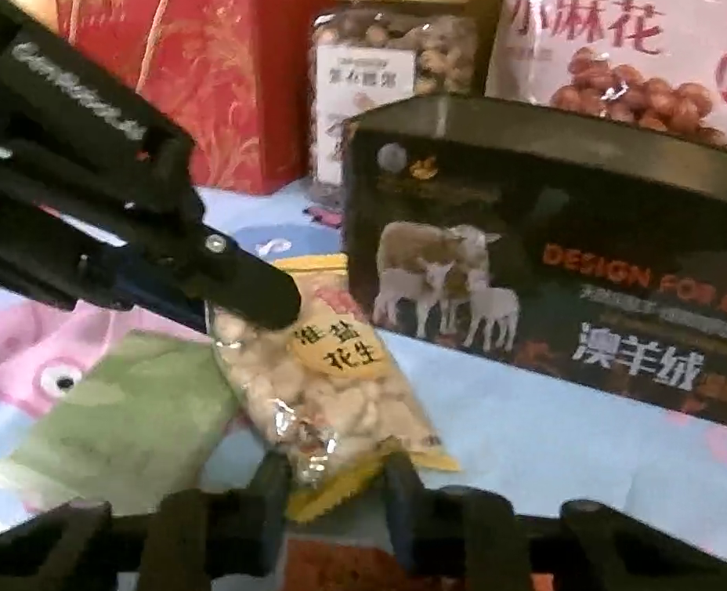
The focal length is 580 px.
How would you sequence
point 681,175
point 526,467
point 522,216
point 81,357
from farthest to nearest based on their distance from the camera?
1. point 681,175
2. point 81,357
3. point 522,216
4. point 526,467

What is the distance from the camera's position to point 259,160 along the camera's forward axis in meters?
0.382

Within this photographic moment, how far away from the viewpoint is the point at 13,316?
24.5cm

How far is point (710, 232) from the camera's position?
170mm

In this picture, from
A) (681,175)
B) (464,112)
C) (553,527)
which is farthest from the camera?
(464,112)

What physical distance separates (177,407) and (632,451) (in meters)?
0.150

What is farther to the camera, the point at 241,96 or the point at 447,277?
the point at 241,96

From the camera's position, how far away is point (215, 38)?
0.348 meters

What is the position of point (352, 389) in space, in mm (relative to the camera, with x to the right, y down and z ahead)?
(-3, 24, 150)

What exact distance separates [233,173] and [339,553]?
310mm

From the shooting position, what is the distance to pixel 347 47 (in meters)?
0.322

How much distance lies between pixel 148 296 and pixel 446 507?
0.123 metres

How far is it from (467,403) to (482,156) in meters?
0.087

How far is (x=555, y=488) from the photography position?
0.551 ft

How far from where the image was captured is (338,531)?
15.3cm

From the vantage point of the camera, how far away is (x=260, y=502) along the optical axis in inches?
3.73

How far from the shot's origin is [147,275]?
176 mm

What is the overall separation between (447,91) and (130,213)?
0.234m

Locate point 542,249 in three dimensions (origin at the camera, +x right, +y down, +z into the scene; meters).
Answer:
(0.063, -0.017, 0.200)

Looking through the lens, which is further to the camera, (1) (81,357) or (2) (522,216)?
(1) (81,357)

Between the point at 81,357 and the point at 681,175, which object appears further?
the point at 681,175

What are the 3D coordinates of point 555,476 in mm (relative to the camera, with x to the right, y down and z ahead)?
(61, 56, 172)

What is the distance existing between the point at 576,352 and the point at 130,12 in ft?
1.207
